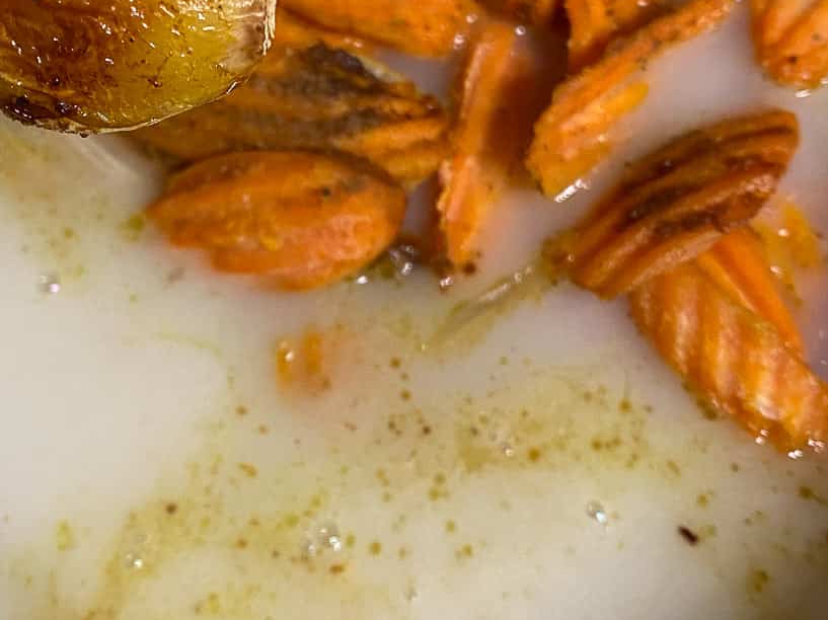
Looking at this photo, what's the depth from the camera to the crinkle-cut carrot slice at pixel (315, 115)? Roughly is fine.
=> 7 in
